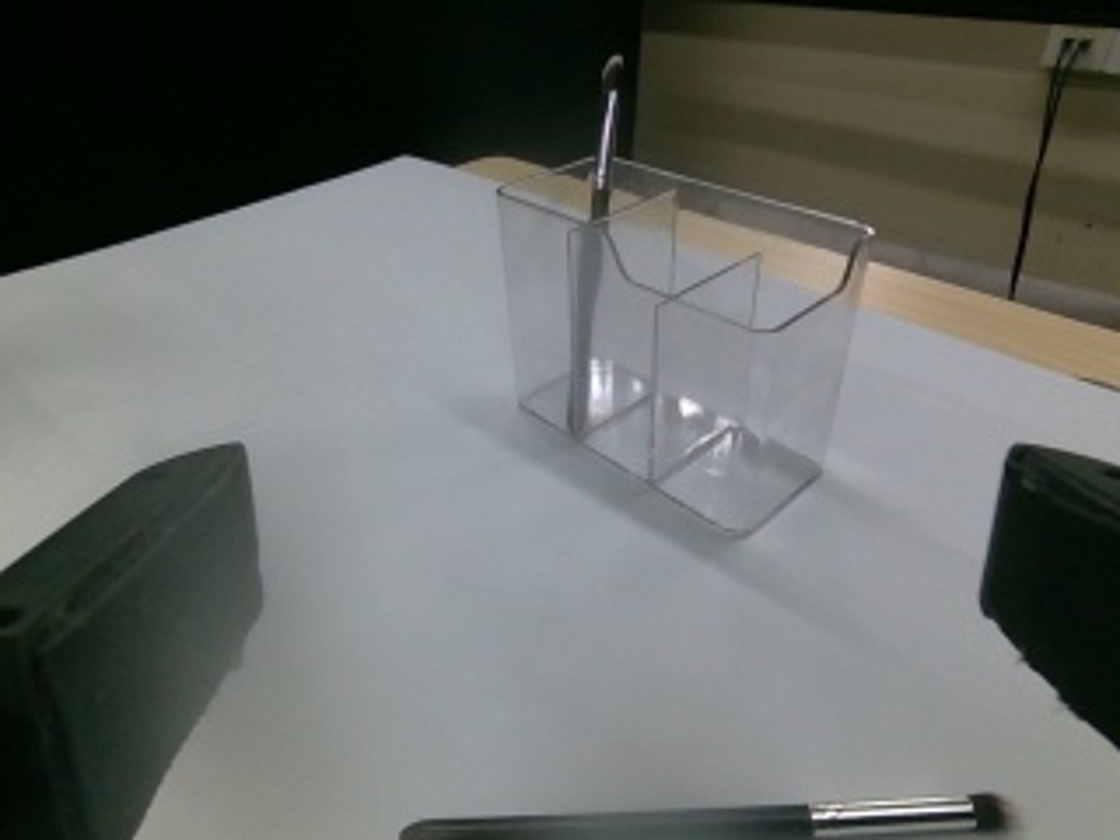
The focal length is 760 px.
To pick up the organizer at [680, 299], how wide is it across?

13 cm, roughly.

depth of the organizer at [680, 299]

Maybe 25 cm.

